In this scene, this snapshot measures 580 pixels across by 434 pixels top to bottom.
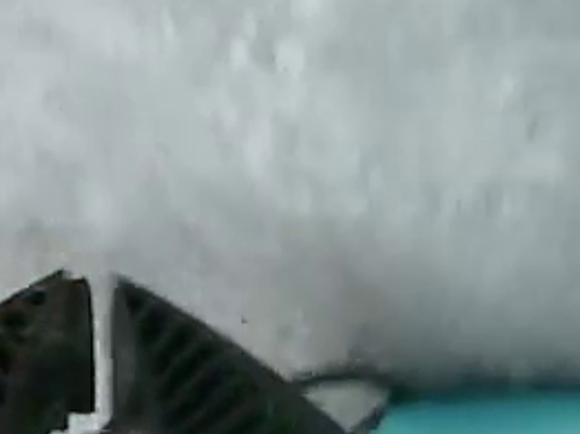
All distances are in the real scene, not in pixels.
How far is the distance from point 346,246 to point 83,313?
0.292 ft

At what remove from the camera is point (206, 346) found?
0.119 m

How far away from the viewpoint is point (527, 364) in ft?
0.728

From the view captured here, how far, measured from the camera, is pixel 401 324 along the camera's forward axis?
21.9cm

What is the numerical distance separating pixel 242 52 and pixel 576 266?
78 millimetres

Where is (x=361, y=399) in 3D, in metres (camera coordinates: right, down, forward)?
(0.016, 0.041, 0.234)

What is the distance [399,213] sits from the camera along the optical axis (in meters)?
0.202

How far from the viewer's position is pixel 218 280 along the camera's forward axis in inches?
8.52

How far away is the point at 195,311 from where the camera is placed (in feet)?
0.729

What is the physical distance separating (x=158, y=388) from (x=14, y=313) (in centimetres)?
2.3

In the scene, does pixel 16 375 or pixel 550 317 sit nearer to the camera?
pixel 16 375

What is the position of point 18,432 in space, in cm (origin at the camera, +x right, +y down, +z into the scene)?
(-2.9, 2.3, 10.6)

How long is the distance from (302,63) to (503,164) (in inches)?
1.65

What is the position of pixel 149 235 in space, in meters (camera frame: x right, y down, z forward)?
(-0.030, 0.004, 0.211)

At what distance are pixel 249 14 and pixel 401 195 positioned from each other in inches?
1.87

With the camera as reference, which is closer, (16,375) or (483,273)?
(16,375)

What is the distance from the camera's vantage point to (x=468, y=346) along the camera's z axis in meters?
0.221

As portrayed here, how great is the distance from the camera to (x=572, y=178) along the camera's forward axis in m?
0.193

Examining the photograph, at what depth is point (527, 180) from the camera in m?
0.194
